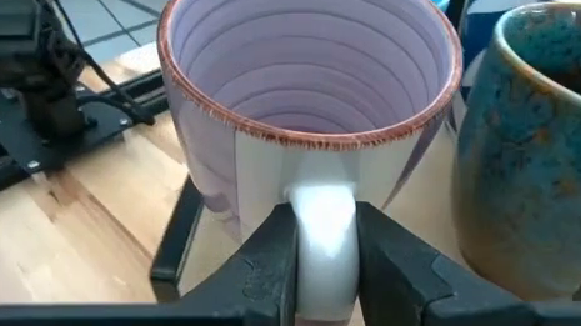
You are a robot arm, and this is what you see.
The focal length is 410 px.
Okay, point [574, 216] versus point [299, 206]: which one's closer to the camera? point [299, 206]
How much extra depth does point [104, 15] have over the dark brown mug @ [574, 159]? (Unit: centimeters) 271.0
Which is at a greater distance from the camera, point [546, 39] or point [66, 96]? point [66, 96]
I'd like to know which is nearer the camera: point [522, 275] or point [56, 271]. point [522, 275]
How far is it from point [104, 15] over to the dark brown mug @ [574, 159]? (Unit: centimeters) 322.9
